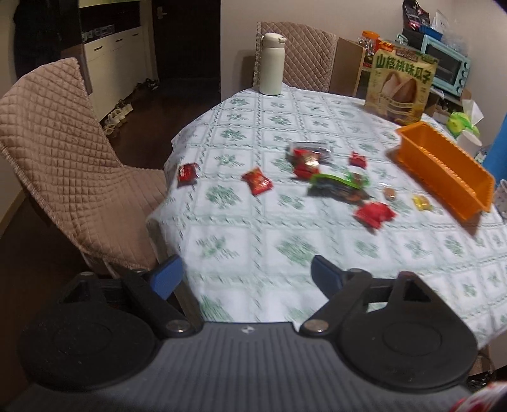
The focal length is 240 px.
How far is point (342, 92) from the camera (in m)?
1.19
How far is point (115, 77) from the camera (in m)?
1.98
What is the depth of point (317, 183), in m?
0.35
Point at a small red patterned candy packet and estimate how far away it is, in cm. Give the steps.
Position in the image: (259, 183)
Opposite edges: (250, 170), (264, 191)
Size in the image = sqrt((264 - 250)**2 + (191 - 170)**2) = 25 px
Physical size ~ 4.1 cm
Distance from the camera = focal length * physical size / size in the image = 240 * 4.1 / 25 = 39.4 cm
